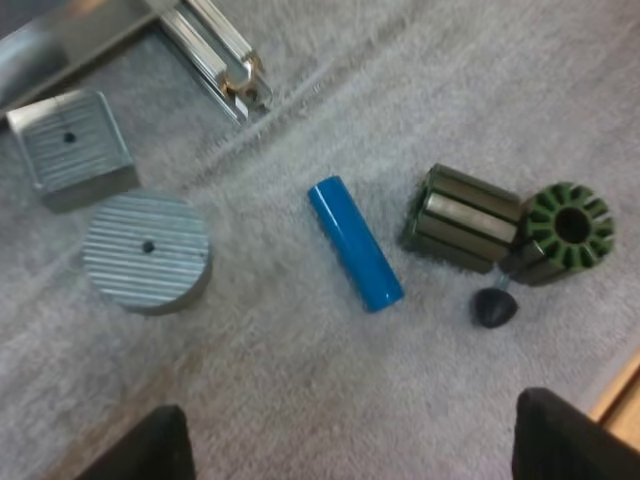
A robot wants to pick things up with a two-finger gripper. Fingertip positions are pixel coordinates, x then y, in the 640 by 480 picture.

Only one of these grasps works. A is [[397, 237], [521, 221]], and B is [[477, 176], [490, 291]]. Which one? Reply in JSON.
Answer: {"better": "B", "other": "finger_hits_object"}

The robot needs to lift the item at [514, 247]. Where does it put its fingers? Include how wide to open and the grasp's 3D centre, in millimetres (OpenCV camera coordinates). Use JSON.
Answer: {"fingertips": [[486, 301], [502, 182]], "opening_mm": 61, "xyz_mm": [77, -5, 291]}

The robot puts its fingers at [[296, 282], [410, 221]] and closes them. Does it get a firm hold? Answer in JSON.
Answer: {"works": false, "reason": "blocked"}

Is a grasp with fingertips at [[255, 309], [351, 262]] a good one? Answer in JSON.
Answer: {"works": false, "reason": "finger_hits_object"}

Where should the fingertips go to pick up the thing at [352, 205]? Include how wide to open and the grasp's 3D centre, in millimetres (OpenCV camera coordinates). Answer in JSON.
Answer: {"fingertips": [[311, 172], [402, 321]], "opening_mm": 84, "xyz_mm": [11, -3, 288]}

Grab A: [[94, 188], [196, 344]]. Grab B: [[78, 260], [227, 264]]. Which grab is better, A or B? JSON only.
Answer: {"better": "B", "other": "blocked"}

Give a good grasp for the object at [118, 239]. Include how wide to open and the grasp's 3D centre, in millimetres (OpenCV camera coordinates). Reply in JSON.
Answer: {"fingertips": [[77, 301], [227, 221]], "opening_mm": 72, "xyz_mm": [-78, 4, 269]}

